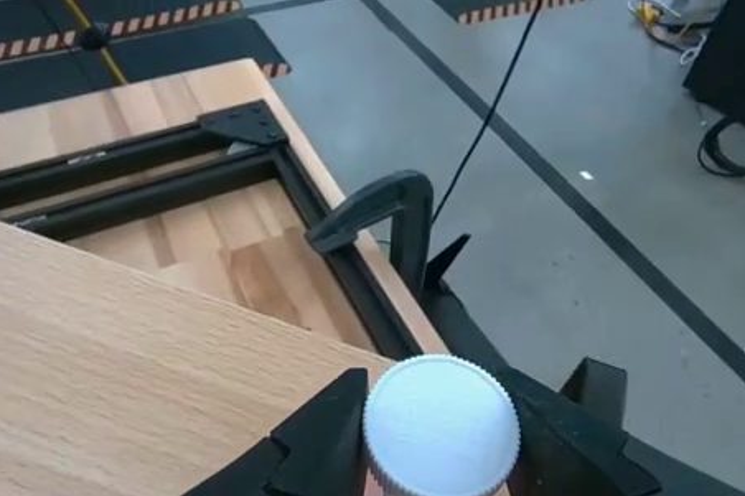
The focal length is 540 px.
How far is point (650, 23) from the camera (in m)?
2.305
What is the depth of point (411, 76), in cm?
200.2
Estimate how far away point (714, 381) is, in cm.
127.7
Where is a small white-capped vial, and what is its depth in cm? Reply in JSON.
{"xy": [439, 429], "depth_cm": 8.8}
